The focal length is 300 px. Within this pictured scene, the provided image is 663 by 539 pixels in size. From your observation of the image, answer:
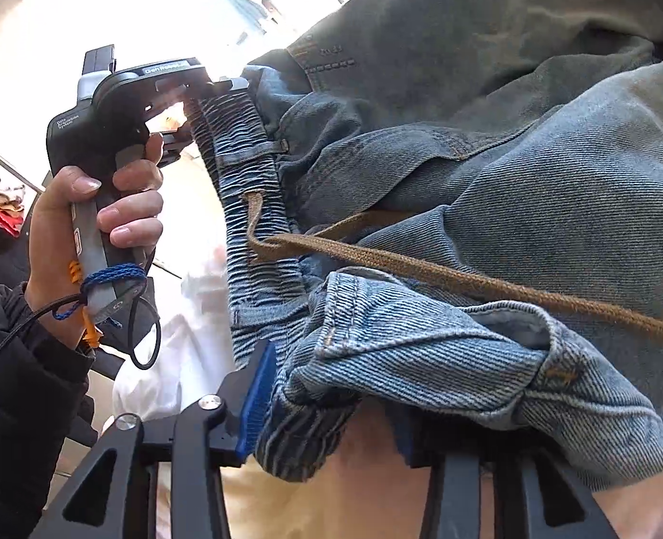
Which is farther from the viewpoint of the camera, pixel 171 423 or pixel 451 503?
pixel 171 423

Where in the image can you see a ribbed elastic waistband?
(244, 197)

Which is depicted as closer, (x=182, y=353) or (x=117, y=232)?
(x=117, y=232)

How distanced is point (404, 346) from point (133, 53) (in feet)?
5.147

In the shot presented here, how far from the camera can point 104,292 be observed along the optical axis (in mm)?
139

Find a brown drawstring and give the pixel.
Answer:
(459, 279)

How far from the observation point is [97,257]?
0.463 ft

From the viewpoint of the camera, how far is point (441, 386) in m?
0.064

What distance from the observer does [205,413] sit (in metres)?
0.069

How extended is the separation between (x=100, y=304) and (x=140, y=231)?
5.3 centimetres

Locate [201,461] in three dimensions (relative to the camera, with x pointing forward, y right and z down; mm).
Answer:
(52, -30, 44)

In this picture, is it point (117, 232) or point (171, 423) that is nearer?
point (171, 423)

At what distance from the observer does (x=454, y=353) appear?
2.48 inches

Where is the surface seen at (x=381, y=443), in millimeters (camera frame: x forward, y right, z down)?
(139, 28, 95)

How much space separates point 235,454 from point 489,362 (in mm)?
65

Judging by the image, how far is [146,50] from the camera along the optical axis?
2.814 feet

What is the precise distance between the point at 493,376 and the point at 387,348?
0.028 m

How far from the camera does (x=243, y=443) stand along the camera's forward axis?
0.063 m

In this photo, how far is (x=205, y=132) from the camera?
0.699 ft
